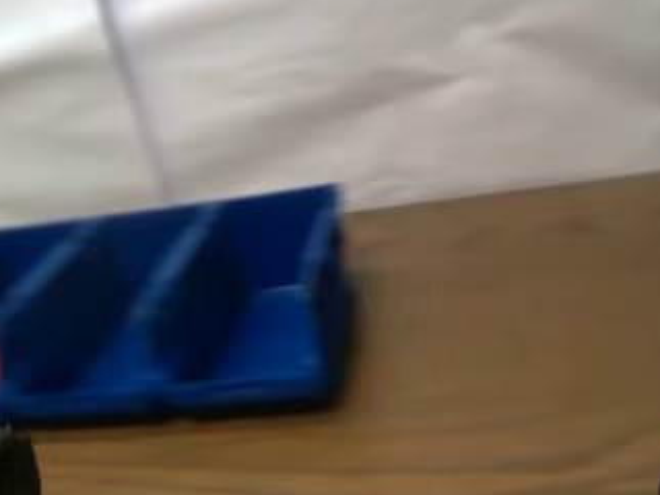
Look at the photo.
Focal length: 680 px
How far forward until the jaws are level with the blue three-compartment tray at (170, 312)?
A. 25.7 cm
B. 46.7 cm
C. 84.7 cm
A
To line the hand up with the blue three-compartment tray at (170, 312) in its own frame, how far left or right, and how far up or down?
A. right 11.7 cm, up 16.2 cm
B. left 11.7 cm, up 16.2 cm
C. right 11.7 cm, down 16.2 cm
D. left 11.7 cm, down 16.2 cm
D
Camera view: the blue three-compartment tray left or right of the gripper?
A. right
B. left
B
